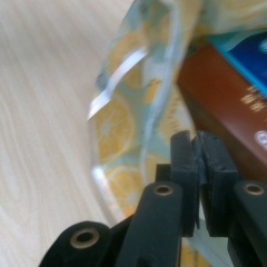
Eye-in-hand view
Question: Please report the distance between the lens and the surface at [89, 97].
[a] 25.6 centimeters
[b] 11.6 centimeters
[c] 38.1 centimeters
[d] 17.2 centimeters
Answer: [a]

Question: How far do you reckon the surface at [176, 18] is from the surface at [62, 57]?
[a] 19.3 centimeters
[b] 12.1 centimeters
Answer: [a]

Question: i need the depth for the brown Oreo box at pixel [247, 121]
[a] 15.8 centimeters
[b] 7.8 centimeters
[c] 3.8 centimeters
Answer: [a]

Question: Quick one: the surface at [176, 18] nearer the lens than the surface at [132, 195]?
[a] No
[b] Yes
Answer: [b]

